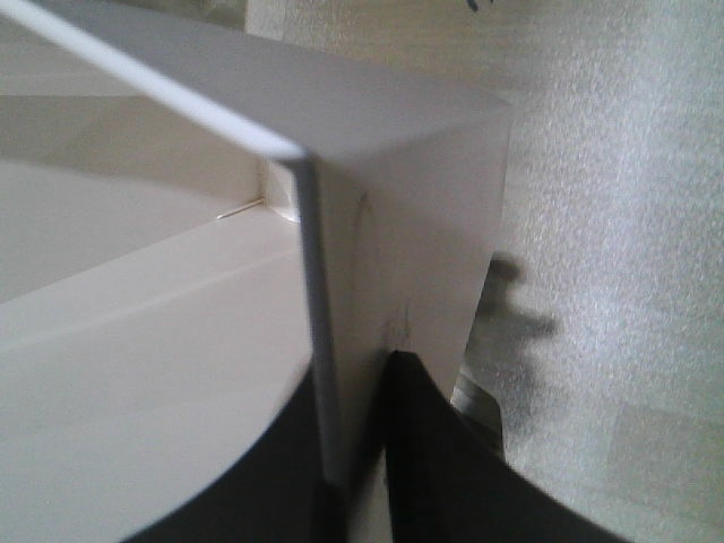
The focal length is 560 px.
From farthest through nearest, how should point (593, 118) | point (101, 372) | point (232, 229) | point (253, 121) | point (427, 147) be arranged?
point (593, 118), point (232, 229), point (101, 372), point (427, 147), point (253, 121)

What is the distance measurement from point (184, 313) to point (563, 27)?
519mm

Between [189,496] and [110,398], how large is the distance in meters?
0.09

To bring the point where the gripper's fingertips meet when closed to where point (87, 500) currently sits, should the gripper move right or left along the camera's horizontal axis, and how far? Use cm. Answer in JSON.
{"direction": "left", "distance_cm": 11.3}

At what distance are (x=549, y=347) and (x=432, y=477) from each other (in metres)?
0.66

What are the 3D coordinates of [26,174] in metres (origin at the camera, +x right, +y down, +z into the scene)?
(-0.212, -0.049, 0.351)

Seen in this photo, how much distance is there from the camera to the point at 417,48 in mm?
730

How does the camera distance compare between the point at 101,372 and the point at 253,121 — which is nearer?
the point at 253,121

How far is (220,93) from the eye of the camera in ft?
0.28

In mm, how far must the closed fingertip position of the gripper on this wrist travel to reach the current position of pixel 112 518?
159

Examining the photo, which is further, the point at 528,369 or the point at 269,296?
the point at 528,369

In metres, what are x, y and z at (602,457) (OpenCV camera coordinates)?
(0.311, 0.269, 0.743)

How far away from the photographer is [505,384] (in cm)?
85.5

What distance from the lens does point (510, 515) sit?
0.06 m

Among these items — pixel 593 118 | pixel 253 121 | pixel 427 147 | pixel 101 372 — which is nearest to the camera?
pixel 253 121

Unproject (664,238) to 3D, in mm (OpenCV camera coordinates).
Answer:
(350, -18, 663)

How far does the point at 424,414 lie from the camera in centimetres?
8.9

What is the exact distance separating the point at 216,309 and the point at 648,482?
0.66m

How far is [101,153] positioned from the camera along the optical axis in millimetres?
383

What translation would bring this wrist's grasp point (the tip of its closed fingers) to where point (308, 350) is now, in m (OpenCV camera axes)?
(-0.033, 0.025, 0.198)

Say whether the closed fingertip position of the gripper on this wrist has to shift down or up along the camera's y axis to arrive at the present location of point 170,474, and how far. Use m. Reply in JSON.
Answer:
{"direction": "down", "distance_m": 0.067}

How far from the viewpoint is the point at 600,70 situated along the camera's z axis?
65.5cm

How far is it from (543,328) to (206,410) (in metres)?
0.50

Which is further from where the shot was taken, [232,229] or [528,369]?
[528,369]

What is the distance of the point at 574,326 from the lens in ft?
2.20

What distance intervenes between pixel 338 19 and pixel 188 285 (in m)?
0.43

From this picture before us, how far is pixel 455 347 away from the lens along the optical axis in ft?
0.84
